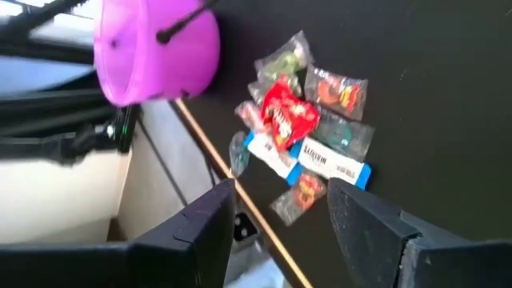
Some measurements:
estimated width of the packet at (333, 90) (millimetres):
35
